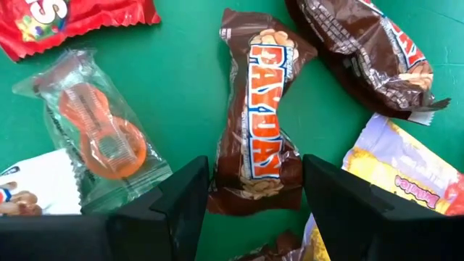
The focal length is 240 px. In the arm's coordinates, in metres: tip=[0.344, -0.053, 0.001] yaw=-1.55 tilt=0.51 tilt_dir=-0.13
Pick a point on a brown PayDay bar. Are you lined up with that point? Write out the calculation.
Brown PayDay bar: at (257, 185)
Where the gripper would land: (254, 169)
Offset right in the image ≈ -0.001 m
Offset up in the image ≈ -0.006 m
Image right, in the arm's axes = (cos(yaw), sin(yaw)) = (cos(-1.55), sin(-1.55)) = (0.021, -1.000)
Image up, in the arm's axes = (-sin(yaw), cos(yaw)) = (1.000, 0.021)
Move = offset right × image right + offset up × image up = -0.001 × (0.021, -1.000) + (-0.006) × (1.000, 0.021) = (-0.006, 0.001) m
Goal = tip + move = (0.344, -0.053) + (-0.006, 0.001) = (0.338, -0.052) m
Distance to move = √((-0.006)² + 0.001²) = 0.006 m
Lined up (within 0.02 m)? 0.006 < 0.02, so yes
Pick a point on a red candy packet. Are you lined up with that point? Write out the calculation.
Red candy packet: at (39, 22)
Where the gripper would land: (254, 169)
Offset right in the image ≈ -0.096 m
Offset up in the image ≈ 0.065 m
Image right, in the arm's axes = (cos(yaw), sin(yaw)) = (cos(-1.55), sin(-1.55)) = (0.021, -1.000)
Image up, in the arm's axes = (-sin(yaw), cos(yaw)) = (1.000, 0.021)
Move = offset right × image right + offset up × image up = -0.096 × (0.021, -1.000) + 0.065 × (1.000, 0.021) = (0.063, 0.097) m
Goal = tip + move = (0.344, -0.053) + (0.063, 0.097) = (0.407, 0.044) m
Distance to move = √(0.063² + 0.097²) = 0.116 m
Lined up (within 0.02 m)? 0.116 ≥ 0.02, so no
